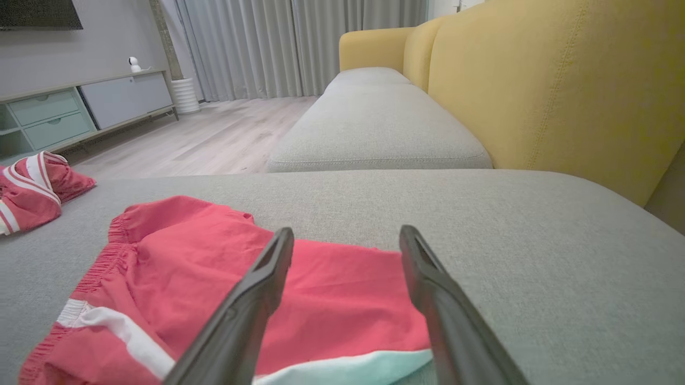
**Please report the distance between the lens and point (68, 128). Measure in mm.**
About 1693 mm.

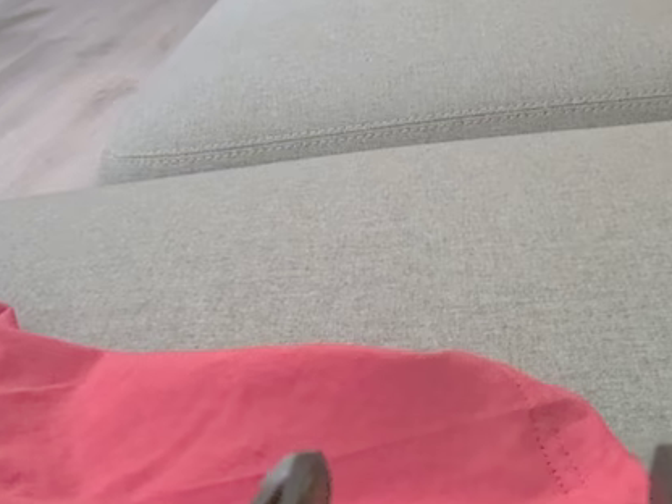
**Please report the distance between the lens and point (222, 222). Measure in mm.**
About 364 mm.

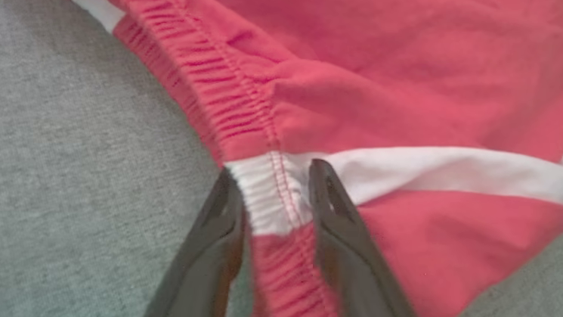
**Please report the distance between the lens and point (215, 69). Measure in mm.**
About 105 mm.

